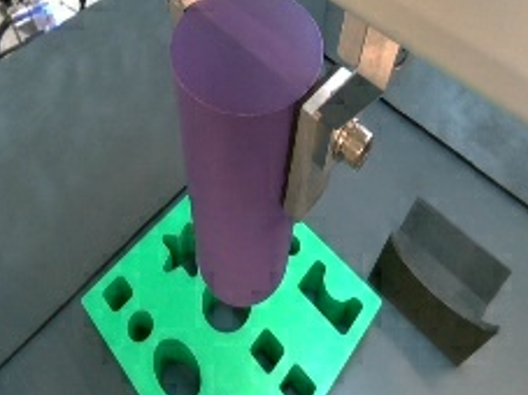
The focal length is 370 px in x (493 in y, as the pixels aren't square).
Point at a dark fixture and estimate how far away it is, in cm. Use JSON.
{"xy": [440, 275], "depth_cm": 45.7}
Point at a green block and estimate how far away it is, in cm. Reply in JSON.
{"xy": [143, 317], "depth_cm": 39.1}
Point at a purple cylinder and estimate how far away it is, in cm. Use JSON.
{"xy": [238, 154], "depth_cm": 11.4}
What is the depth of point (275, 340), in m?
0.376
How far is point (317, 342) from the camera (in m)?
0.369
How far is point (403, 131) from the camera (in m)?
0.581
